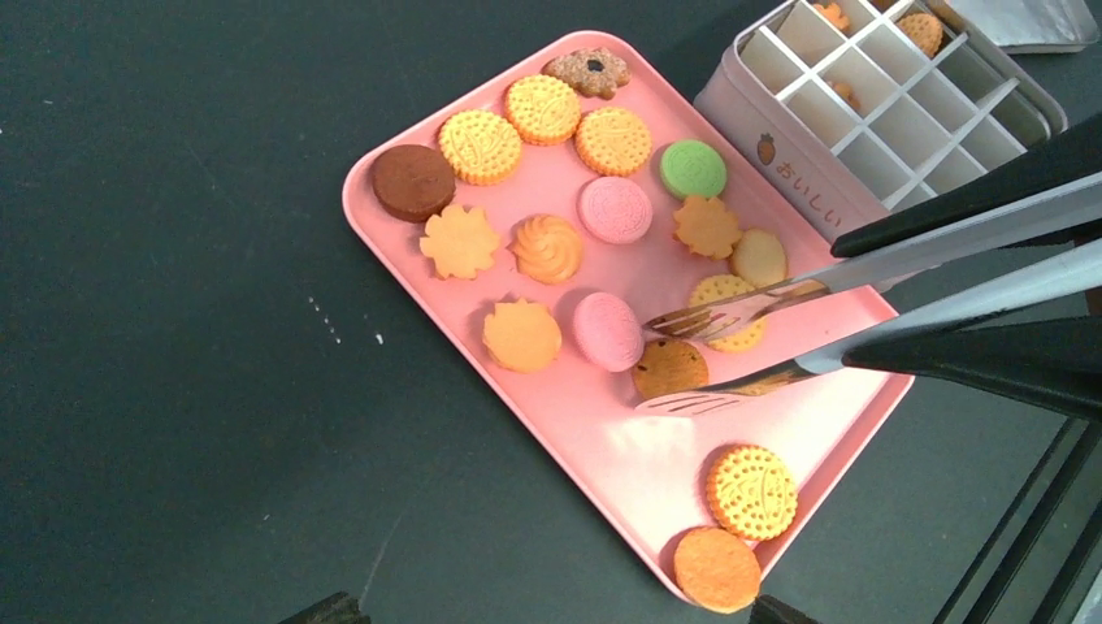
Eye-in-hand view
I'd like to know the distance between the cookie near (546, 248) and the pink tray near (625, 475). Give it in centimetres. 12.8 centimetres
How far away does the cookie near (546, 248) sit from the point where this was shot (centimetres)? 31.3 centimetres
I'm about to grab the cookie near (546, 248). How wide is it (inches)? 1.6 inches
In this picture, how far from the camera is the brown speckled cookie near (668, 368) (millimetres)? 308 millimetres
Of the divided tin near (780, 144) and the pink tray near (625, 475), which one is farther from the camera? the divided tin
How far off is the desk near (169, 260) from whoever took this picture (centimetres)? 28.7 centimetres
